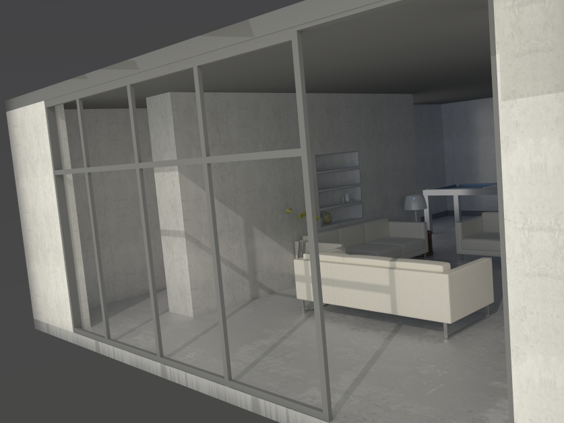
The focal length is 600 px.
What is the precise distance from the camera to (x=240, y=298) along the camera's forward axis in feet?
23.6

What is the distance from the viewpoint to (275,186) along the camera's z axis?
7559 millimetres

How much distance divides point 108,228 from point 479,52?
4.95m

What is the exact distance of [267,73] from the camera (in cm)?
565

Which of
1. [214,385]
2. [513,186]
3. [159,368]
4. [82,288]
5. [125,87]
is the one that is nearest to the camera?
[513,186]

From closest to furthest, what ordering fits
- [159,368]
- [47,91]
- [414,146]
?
[159,368], [47,91], [414,146]

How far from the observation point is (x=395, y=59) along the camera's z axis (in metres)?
5.43

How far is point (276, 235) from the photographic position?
7584mm

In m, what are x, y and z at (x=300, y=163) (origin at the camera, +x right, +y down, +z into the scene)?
(0.24, -0.63, 7.87)

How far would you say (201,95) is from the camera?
4375 millimetres

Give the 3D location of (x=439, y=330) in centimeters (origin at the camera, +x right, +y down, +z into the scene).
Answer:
(145, 110, 549)

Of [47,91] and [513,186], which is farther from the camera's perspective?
[47,91]

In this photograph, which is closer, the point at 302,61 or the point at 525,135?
the point at 525,135

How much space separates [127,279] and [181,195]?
6.51 feet

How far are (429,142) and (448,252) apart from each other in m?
4.44

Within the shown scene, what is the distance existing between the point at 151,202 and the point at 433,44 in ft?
15.5

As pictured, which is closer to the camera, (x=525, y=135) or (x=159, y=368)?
(x=525, y=135)

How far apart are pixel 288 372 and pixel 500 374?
1.61 m

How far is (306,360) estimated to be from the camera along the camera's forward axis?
197 inches

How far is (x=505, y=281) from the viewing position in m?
2.85

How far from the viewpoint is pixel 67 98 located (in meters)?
5.89

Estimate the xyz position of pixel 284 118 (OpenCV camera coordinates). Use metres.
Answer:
(0.03, -1.19, 7.65)

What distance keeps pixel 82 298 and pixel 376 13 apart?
4676 mm
